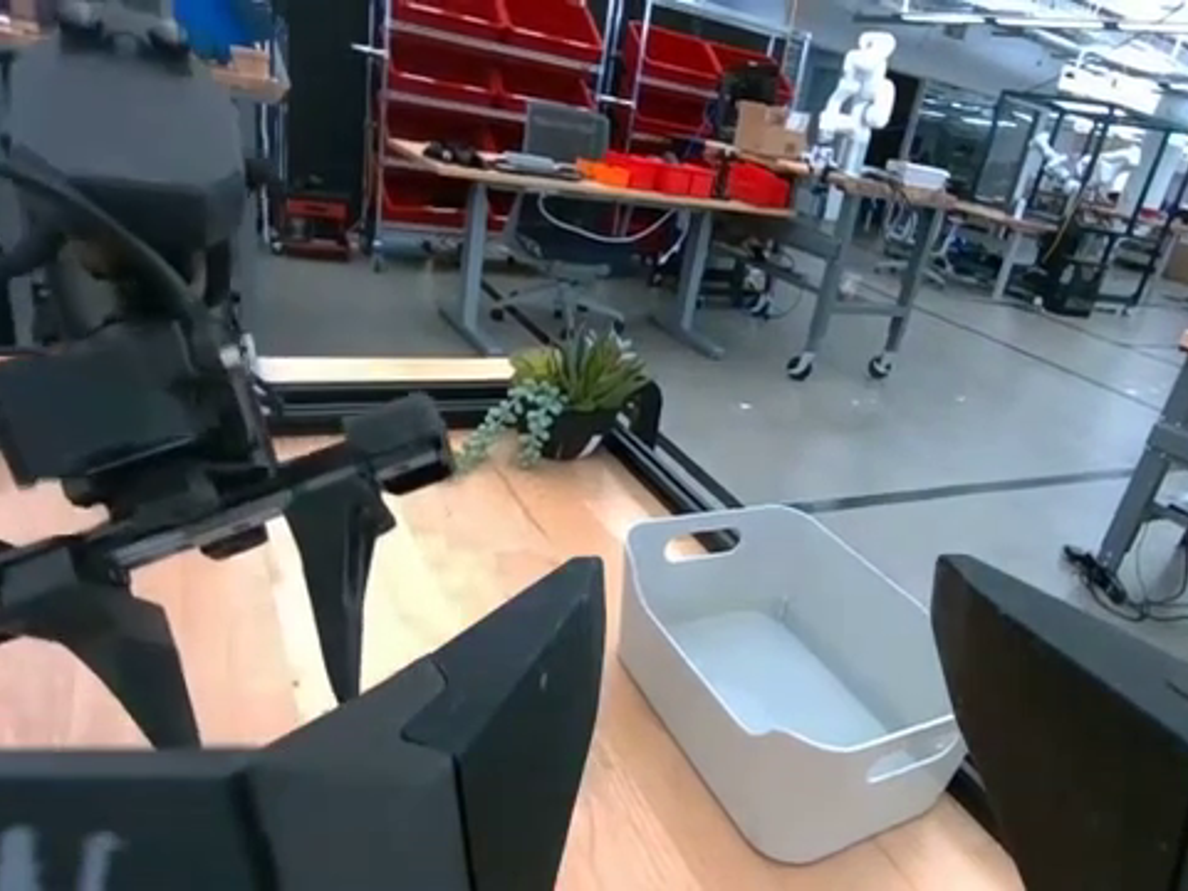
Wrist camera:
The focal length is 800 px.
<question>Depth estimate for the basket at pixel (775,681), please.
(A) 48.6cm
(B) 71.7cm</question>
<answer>(A) 48.6cm</answer>
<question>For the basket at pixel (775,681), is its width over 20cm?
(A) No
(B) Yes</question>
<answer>(A) No</answer>
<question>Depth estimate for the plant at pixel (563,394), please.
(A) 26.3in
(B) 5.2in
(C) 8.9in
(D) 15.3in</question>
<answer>(A) 26.3in</answer>
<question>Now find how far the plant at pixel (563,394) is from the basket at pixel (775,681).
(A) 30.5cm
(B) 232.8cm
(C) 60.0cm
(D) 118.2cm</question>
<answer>(A) 30.5cm</answer>
